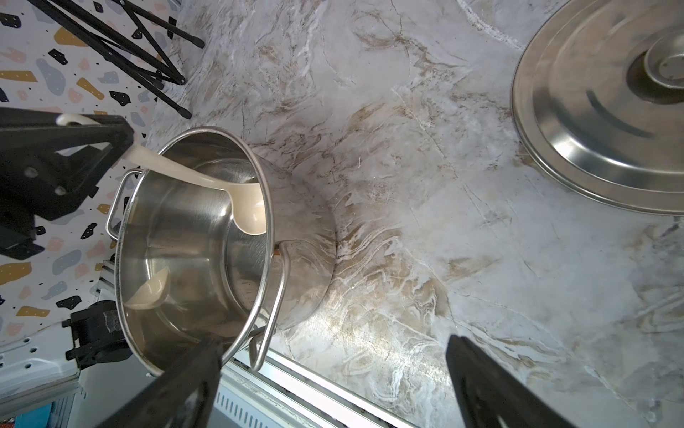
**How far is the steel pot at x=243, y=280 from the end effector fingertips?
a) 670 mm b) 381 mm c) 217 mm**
b

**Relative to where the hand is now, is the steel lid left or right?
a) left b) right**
b

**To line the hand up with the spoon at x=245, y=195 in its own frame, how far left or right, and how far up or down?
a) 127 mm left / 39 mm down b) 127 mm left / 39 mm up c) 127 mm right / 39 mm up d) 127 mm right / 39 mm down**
a

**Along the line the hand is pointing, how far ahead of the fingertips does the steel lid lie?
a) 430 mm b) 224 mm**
b

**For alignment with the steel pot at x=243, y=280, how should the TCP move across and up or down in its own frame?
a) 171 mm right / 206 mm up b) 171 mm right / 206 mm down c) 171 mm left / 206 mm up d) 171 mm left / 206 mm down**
d

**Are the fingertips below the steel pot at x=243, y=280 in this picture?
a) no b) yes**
b

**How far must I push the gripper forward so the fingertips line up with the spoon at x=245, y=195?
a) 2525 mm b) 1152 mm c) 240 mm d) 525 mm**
c

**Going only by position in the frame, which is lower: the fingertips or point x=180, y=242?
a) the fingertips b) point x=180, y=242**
a

